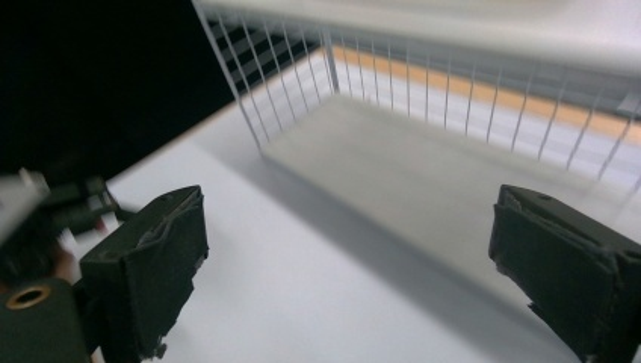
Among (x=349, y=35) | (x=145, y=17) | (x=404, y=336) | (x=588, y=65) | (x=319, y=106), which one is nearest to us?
(x=588, y=65)

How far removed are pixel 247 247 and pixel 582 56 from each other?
0.31m

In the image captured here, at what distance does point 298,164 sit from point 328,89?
0.17 m

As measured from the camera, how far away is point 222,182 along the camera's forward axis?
42.8cm

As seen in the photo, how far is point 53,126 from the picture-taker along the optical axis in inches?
41.12

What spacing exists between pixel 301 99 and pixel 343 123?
100mm

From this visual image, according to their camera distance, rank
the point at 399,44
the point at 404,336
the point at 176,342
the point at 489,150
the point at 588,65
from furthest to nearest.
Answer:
the point at 489,150 → the point at 176,342 → the point at 404,336 → the point at 399,44 → the point at 588,65

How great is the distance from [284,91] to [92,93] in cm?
89.3

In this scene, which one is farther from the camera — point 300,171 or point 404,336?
point 300,171

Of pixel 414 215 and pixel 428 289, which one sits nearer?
pixel 428 289

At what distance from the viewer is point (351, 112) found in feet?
1.46

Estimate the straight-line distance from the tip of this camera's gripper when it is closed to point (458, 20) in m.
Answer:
0.10

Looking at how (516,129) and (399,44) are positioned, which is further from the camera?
(516,129)

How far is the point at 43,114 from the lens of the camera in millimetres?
1014

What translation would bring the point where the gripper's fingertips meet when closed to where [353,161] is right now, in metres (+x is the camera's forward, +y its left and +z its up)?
(0.265, -0.029, 0.030)

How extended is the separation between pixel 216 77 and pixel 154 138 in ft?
1.10

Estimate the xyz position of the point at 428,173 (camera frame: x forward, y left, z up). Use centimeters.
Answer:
(33.9, -11.2, 0.8)

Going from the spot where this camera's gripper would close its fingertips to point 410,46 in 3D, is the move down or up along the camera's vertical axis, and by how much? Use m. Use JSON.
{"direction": "up", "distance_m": 0.076}

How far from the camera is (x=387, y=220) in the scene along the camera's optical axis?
1.023ft

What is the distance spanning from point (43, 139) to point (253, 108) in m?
0.94

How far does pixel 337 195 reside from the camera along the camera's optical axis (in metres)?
0.35

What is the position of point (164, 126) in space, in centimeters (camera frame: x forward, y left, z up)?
(126.0, 60.0, 21.1)

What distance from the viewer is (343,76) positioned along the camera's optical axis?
52.6 centimetres

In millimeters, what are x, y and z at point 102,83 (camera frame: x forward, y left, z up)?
(1073, 716, 320)

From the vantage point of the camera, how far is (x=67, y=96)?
103.1 cm

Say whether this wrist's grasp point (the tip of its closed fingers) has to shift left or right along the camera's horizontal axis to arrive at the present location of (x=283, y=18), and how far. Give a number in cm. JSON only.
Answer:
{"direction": "left", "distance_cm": 3.5}

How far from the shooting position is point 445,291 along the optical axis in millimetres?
268
